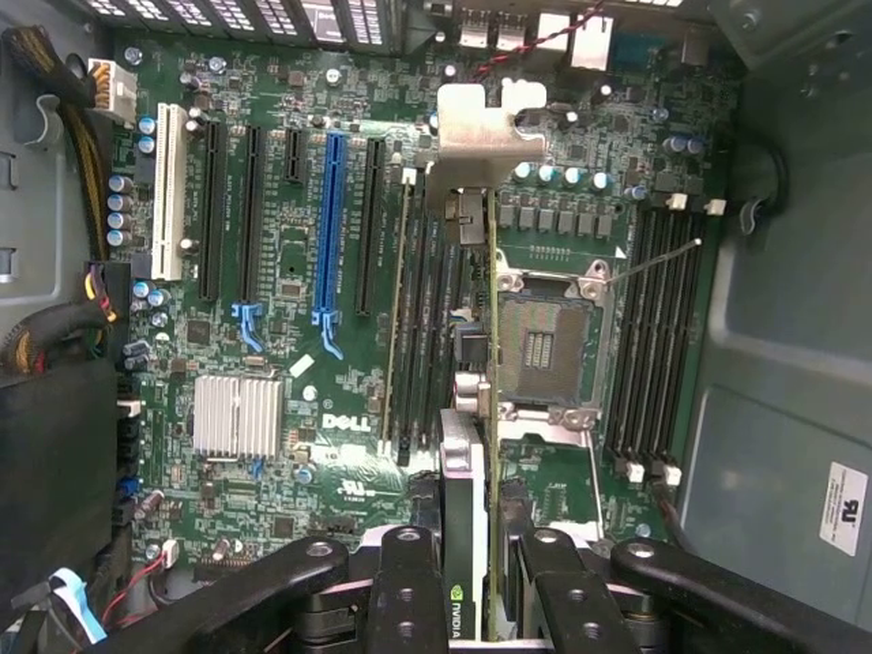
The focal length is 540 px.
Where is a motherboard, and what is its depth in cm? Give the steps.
Location: (307, 303)
Opposite edges: (133, 300), (706, 303)
Apparent size = sqrt((706 - 133)^2 + (303 - 300)^2) = 573 px
Real size ≈ 30.5 cm
Depth = focal length * real size / apparent size = 540 * 30.5 / 573 = 28.7 cm
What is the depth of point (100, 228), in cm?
26.9
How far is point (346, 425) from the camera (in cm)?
29.3
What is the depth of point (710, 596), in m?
0.09
